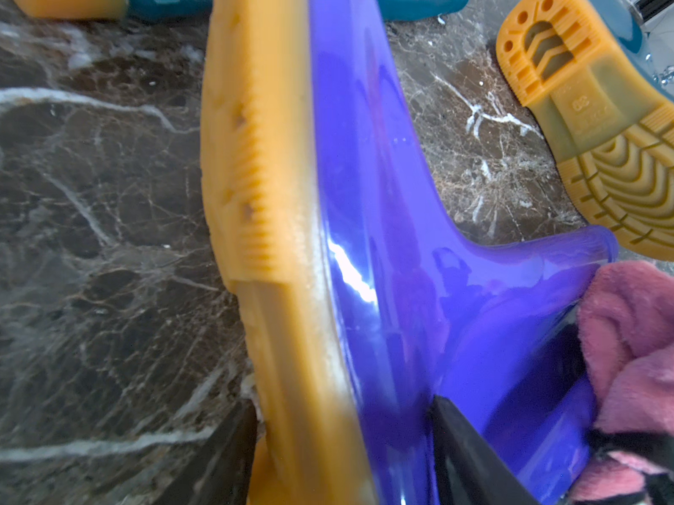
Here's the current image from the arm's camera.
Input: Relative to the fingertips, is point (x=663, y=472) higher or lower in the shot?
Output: lower
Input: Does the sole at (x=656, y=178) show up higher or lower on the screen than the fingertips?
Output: higher
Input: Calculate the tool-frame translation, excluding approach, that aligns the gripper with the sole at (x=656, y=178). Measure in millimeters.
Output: right: 236 mm, up: 39 mm
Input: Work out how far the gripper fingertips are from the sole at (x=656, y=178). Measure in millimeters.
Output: around 283 mm
